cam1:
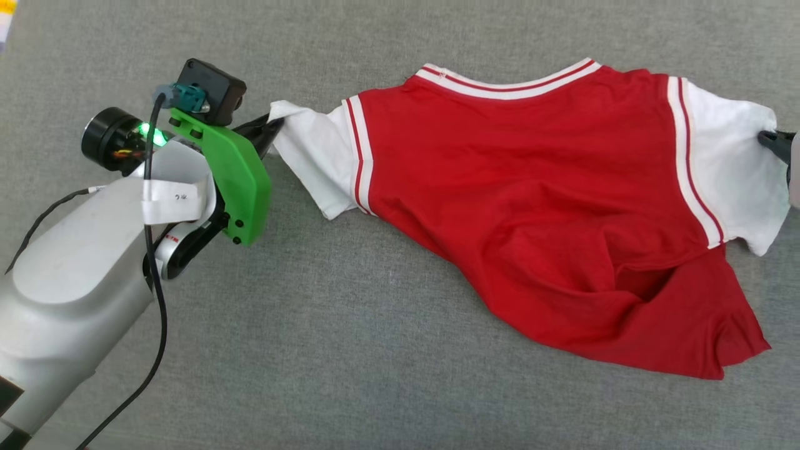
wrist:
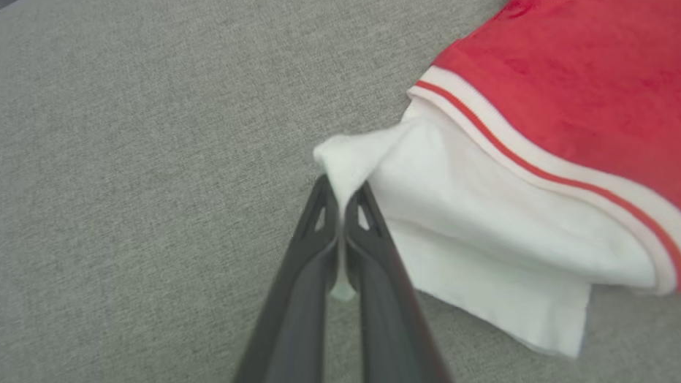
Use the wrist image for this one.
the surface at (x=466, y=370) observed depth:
13.7 cm.
